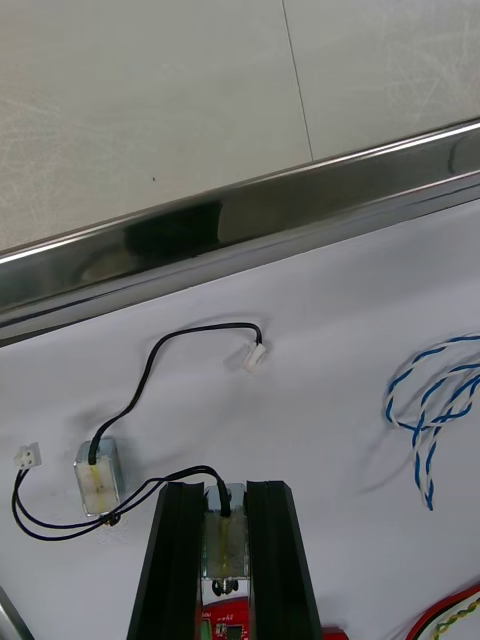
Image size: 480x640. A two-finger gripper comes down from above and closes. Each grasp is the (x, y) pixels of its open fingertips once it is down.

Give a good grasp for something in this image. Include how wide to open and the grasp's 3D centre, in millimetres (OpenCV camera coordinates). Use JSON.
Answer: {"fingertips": [[46, 477], [156, 466]], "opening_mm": 34, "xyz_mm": [-41, 51, 124]}

